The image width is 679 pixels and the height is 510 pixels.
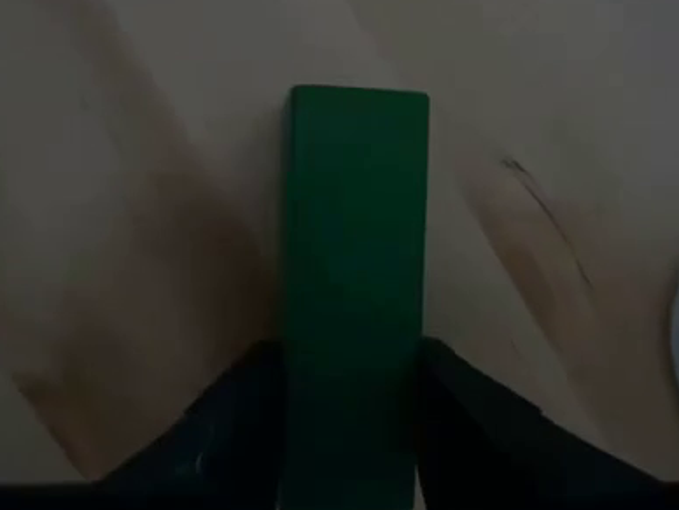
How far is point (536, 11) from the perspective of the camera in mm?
112

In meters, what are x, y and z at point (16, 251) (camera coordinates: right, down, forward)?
(-0.054, -0.001, 0.091)

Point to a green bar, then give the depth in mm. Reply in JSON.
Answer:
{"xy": [357, 283], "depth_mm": 94}

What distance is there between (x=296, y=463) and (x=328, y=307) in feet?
0.09

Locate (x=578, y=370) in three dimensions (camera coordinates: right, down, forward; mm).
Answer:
(47, 23, 117)

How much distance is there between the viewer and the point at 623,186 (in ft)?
0.39

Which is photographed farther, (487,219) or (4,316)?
(487,219)

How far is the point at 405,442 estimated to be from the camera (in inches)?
3.78

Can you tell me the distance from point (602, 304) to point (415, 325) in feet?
0.15

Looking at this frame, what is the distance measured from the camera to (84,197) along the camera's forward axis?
9.3 centimetres

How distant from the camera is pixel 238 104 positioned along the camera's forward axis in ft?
0.32

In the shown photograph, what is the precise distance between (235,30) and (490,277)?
6.5 cm

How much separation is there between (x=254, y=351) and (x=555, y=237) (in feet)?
0.20

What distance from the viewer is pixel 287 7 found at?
0.329 feet

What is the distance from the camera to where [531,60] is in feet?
0.37

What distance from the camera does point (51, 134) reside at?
0.300 ft
